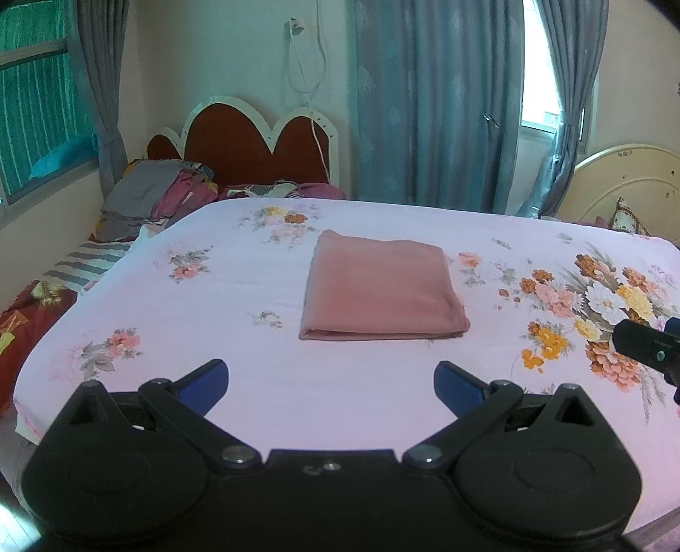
How far does the camera sit from the red heart-shaped headboard near (x=254, y=148)? Use mm. Digits only. 1688
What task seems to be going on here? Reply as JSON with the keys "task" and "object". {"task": "folding", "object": "pink cloth"}
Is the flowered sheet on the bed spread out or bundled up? The flowered sheet is spread out over the bed.
Depth comparison between point (x=195, y=51) and the spot near (x=380, y=289): which is farther? point (x=195, y=51)
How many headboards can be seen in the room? Two headboards
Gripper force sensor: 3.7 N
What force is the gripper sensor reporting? The gripper force sensor reports 3.7 N.
